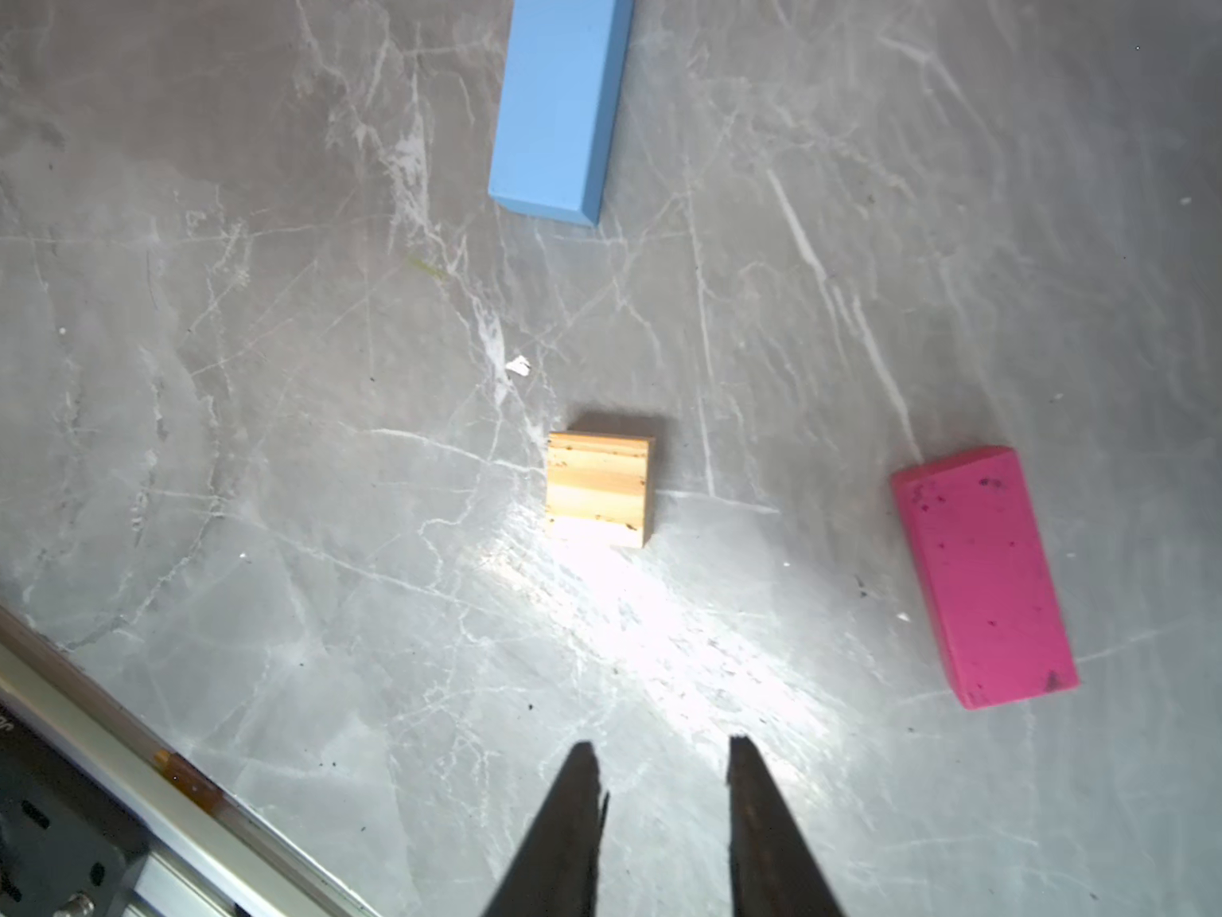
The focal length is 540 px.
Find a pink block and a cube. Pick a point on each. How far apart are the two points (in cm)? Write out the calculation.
Pink block: at (984, 575), depth ≈ 13.7 cm
Cube: at (601, 486), depth ≈ 15.4 cm
Offset in the image plane ≈ 10.3 cm
Depth offset = 15.4 − 13.7 = 1.7 cm
Total distance = √(offset in the image plane² + depth offset²) = √(10.3² + 1.7²) = 10.4 cm
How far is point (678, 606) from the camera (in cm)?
16.9
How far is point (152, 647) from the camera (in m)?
0.207
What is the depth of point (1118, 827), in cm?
15.3
